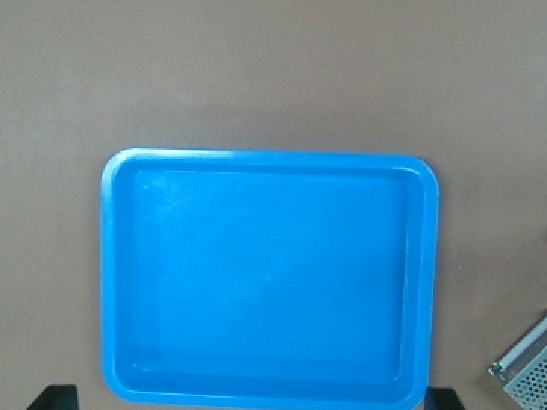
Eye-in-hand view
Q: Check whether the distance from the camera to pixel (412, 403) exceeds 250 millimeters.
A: yes
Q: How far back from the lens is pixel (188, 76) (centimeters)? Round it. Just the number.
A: 60
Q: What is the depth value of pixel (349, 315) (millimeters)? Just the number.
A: 613
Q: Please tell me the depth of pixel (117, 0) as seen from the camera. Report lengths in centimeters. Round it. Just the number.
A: 60
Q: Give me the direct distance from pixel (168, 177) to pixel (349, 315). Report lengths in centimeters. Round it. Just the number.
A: 24
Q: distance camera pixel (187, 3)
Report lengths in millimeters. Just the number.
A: 591
